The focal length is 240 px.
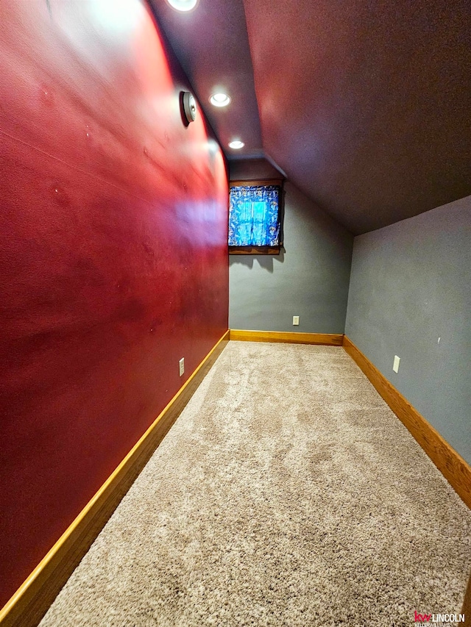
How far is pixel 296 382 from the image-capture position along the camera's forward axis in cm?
214

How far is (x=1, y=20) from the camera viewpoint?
0.56m

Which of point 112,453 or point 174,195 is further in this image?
point 174,195

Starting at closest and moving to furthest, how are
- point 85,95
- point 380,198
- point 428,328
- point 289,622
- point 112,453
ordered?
point 289,622 < point 85,95 < point 112,453 < point 428,328 < point 380,198

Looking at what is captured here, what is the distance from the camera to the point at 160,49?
130 cm

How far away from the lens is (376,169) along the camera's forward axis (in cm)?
153

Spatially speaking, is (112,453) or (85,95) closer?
(85,95)

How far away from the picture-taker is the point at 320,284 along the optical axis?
3111 mm

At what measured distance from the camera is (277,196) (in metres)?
2.98

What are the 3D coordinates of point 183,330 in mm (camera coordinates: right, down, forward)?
(-390, 127, 1784)

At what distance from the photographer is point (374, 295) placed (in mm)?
2268

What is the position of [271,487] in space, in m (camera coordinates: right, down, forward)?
(0.17, 0.83, 1.12)

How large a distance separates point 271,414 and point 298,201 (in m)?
2.56

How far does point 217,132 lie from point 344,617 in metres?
3.26

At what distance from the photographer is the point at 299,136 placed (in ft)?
6.05

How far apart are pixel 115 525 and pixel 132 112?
5.83 feet

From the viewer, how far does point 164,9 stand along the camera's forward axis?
122 centimetres

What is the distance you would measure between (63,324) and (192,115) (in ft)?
5.49

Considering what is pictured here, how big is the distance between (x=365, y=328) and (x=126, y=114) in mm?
2531

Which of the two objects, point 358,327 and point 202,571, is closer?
point 202,571

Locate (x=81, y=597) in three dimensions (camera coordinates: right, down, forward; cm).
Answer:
(-48, 89, 74)

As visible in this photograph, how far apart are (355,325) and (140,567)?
2719 mm

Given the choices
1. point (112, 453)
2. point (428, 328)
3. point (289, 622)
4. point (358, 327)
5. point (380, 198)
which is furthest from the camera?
point (358, 327)
